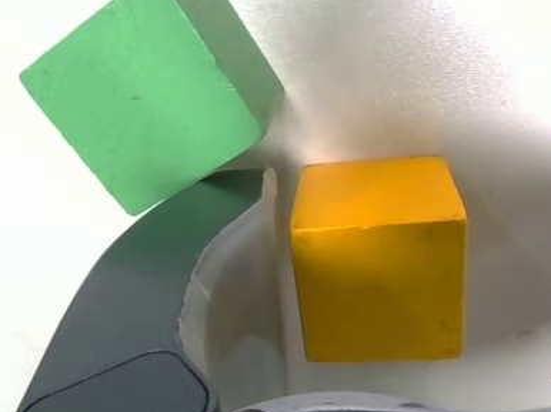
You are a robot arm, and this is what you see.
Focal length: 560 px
Taking the yellow cube near 378,258 as reference, the green cube near 152,84 appears on the left side in the photo.
the on-screen vertical direction for getting the yellow cube near 378,258 to the green cube near 152,84 is up
